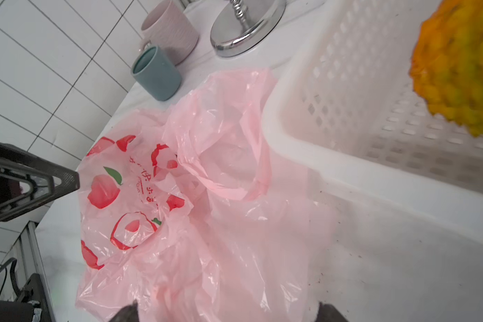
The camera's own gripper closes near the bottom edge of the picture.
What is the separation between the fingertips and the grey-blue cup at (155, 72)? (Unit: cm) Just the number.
44.4

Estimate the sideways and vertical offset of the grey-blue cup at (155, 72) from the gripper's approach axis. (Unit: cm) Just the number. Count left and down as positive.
[13.5, -7.1]

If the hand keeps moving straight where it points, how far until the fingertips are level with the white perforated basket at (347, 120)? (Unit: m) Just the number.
0.151

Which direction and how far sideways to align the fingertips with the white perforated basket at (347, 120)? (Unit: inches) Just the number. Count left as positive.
-4.3

